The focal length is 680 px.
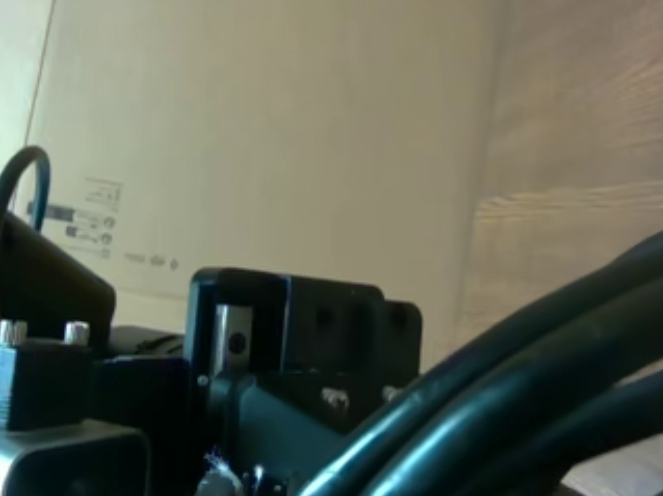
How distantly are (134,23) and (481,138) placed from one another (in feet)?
1.778

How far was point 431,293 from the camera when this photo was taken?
40.68 inches

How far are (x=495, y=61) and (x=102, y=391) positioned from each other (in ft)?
3.292

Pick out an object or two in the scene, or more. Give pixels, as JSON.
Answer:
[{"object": "cables", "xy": [659, 347]}]

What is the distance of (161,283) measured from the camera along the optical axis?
37.85 inches

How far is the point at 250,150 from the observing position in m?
0.989

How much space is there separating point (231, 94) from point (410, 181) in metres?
0.296

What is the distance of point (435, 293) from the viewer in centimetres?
103.4

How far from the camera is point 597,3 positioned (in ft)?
2.594

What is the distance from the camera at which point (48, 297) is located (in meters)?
0.202

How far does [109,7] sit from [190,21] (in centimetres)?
11.7

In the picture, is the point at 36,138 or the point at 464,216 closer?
the point at 36,138

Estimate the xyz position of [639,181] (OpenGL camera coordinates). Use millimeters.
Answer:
(288, 62, -658)

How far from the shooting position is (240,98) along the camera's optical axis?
38.83 inches

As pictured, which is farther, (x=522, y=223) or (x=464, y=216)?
(x=464, y=216)

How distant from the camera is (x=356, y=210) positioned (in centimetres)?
101.7

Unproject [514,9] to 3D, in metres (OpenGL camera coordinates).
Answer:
(0.268, 0.353, -1.024)

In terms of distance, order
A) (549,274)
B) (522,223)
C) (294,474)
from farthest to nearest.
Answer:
(522,223) → (549,274) → (294,474)
